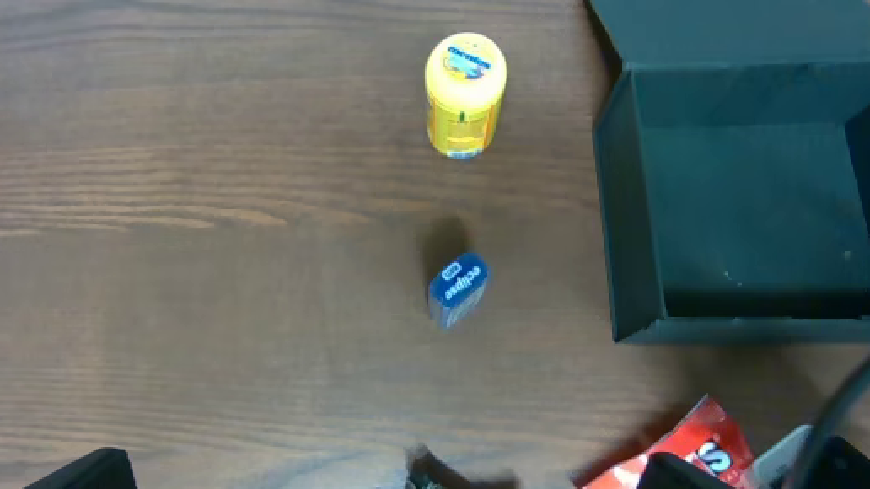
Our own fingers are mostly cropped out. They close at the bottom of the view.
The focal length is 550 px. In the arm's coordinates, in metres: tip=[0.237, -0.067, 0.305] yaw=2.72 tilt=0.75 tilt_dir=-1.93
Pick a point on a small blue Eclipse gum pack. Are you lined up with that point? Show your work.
Small blue Eclipse gum pack: at (456, 289)
Spot straight below the gripper: (403, 457)
Offset right in the image ≈ 0.035 m
Offset up in the image ≈ 0.103 m
Image right, in the arm's axes = (cos(yaw), sin(yaw)) = (cos(2.72), sin(2.72)) = (-0.912, 0.409)
Image up, in the arm's axes = (-sin(yaw), cos(yaw)) = (-0.409, -0.912)
Move = offset right * image right + offset up * image up = 0.035 * (-0.912, 0.409) + 0.103 * (-0.409, -0.912) = (-0.074, -0.080) m
Target = tip + move = (0.237, -0.067) + (-0.074, -0.080) = (0.163, -0.147) m
Distance to move = sqrt((-0.074)^2 + (-0.080)^2) = 0.109 m
Lined up (within 0.02 m)? 0.109 >= 0.02, so no
